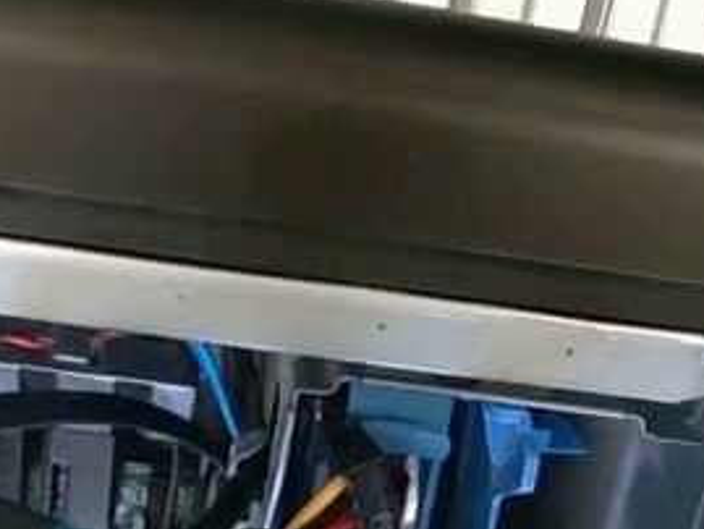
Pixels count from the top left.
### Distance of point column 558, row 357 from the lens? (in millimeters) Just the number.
151

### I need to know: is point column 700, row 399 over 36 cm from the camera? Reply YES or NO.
NO

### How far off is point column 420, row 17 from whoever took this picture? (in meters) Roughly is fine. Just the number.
0.14

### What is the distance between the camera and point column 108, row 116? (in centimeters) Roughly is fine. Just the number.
13

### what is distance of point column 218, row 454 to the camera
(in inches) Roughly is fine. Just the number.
9

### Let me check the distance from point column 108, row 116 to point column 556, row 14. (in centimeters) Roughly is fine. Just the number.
20

